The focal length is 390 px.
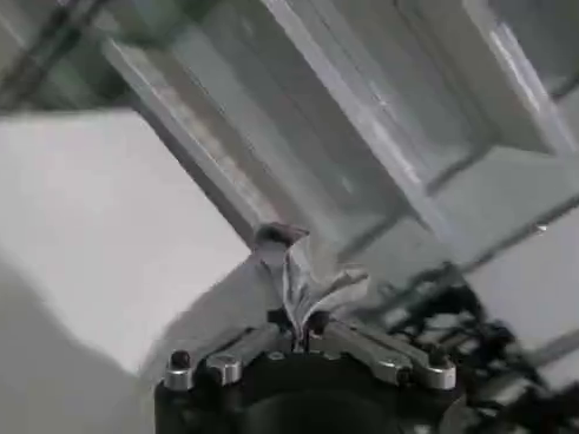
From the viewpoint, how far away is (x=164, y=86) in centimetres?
101.3

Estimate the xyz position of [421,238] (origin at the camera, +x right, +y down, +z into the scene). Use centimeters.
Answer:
(38.3, 6.4, 114.7)

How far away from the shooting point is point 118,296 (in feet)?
1.170

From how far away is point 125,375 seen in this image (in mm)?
312

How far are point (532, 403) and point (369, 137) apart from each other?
3.694ft

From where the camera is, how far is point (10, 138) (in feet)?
1.172

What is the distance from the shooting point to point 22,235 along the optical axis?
30.7cm

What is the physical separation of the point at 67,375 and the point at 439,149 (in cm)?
132.8

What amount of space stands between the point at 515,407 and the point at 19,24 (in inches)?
79.41

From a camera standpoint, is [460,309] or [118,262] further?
[460,309]

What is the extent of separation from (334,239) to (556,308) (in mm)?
1123

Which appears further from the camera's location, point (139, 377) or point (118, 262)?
point (118, 262)

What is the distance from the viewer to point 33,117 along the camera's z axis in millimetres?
404

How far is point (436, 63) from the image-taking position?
1267 mm

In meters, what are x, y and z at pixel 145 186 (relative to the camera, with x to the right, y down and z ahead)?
(-0.192, -0.040, 0.511)

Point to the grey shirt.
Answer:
(302, 283)

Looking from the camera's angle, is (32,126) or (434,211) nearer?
(32,126)

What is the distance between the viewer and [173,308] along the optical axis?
1.360ft
